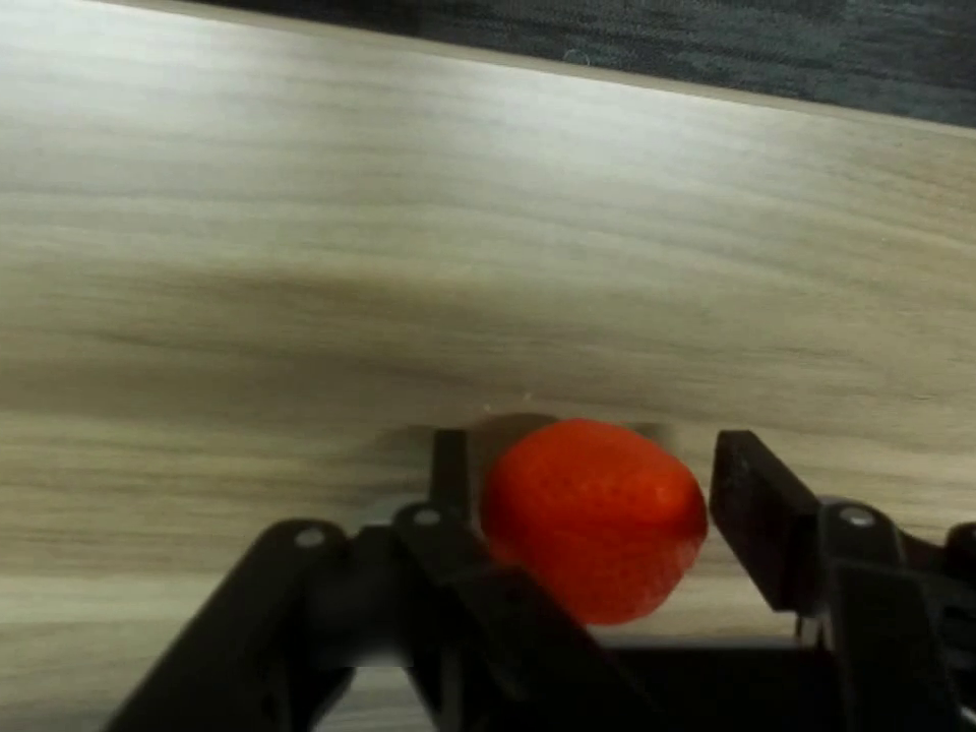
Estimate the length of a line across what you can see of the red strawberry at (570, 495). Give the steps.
True span ≈ 4.2 cm
Edge pixels: (511, 448), (679, 580)
Apparent span = √((679 − 511)² + (580 − 448)²) = 214 px
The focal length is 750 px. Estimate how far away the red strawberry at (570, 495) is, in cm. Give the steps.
Distance = focal length × true span ÷ apparent span = 750 × 4.2 ÷ 214 = 14.7 cm
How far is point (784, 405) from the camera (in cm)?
19.0
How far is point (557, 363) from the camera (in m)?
0.17
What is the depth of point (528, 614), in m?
0.09
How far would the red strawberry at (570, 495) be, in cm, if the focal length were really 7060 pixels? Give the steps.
Distance = focal length × true span ÷ apparent span = 7060 × 4.2 ÷ 214 = 138.6 cm
